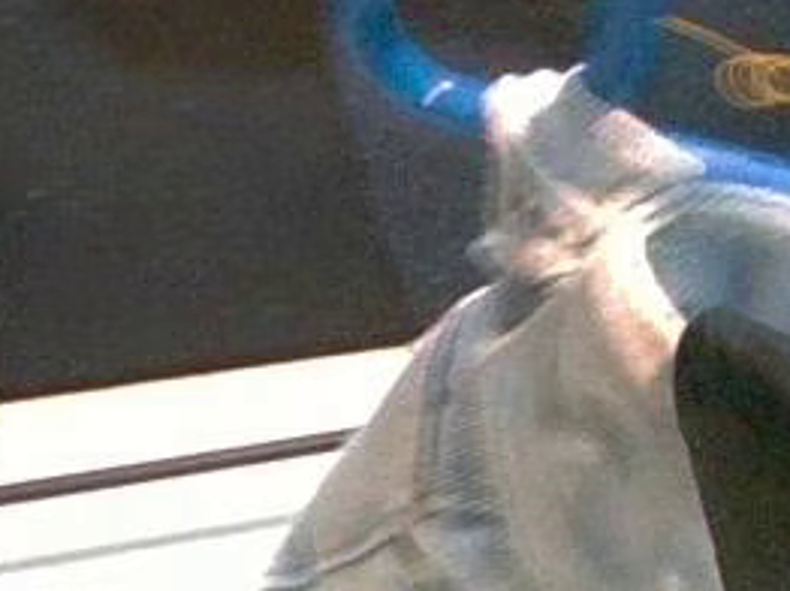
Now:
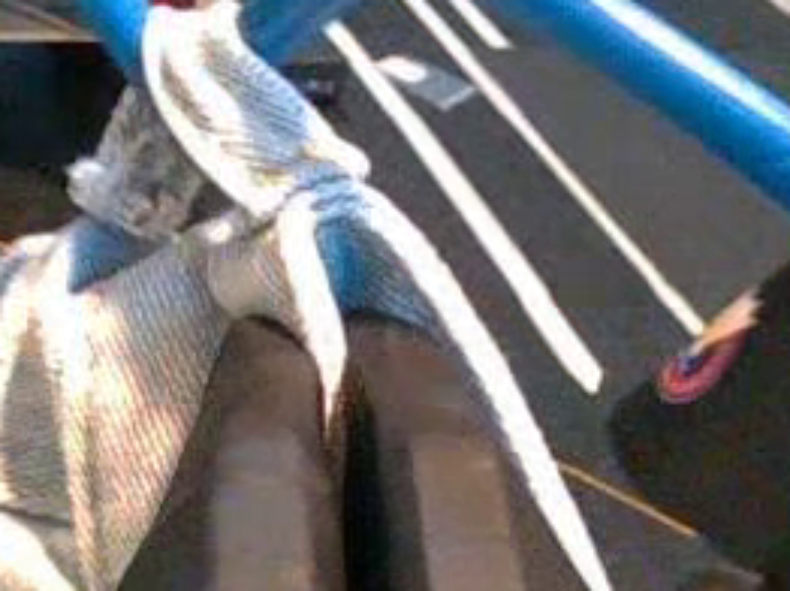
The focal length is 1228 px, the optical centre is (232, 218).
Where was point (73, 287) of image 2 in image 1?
moved
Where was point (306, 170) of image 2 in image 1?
moved
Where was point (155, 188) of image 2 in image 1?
moved
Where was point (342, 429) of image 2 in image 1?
on the gripper
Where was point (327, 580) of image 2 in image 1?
on the gripper
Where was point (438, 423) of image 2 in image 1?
on the gripper
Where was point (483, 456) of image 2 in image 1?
on the gripper
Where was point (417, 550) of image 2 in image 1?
on the gripper
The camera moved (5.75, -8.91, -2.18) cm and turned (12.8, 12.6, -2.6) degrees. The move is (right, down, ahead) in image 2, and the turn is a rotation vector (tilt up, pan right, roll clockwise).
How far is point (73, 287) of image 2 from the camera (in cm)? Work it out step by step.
Same point in image 1: it moved, so can't triangulate
Depth ≈ 12.0 cm
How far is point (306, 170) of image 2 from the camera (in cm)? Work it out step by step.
Same point in image 1: it moved, so can't triangulate
Depth ≈ 11.4 cm
